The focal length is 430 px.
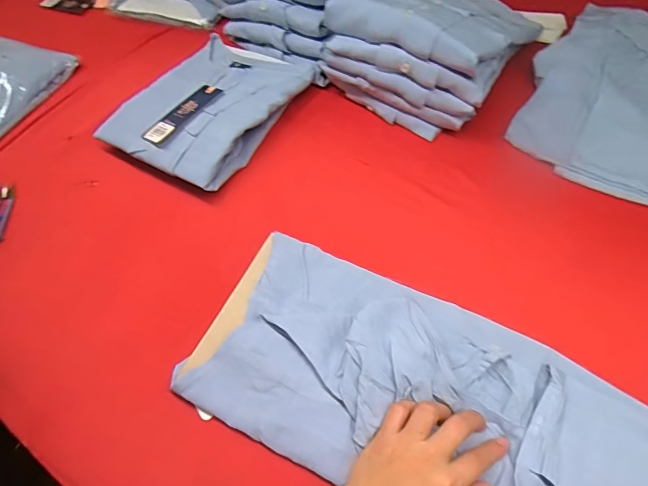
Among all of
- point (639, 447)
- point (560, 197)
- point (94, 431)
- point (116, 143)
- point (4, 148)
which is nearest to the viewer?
point (639, 447)

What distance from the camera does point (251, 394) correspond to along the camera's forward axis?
0.41 metres

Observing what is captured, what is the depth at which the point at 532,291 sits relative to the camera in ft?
1.67

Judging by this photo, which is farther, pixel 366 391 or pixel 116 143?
pixel 116 143

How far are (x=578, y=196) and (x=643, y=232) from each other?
0.261 feet

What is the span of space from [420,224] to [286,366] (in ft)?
0.82

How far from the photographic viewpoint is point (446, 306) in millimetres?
437

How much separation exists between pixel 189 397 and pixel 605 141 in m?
0.57

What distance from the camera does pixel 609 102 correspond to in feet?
1.85

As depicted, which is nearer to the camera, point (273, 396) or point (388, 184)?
point (273, 396)

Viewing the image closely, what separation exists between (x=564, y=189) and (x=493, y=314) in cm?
17.6

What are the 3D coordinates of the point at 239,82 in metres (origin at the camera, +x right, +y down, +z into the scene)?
(-0.121, -0.229, 0.614)

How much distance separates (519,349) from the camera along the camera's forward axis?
414 mm

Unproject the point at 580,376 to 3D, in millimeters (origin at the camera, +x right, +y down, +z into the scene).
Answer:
(240, 125, 398)

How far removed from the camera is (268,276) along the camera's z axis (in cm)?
48.0

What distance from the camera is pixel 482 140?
0.57 m

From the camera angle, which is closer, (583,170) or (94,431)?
(94,431)

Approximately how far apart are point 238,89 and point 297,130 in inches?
3.91

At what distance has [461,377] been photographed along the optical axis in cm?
39.5

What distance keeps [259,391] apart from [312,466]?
8.3cm

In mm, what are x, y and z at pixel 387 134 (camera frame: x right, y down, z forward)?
(88, -151, 593)

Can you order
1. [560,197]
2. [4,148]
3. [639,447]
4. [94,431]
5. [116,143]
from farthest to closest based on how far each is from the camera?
[4,148] > [116,143] > [560,197] > [94,431] > [639,447]

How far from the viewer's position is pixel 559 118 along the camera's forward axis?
1.826 feet
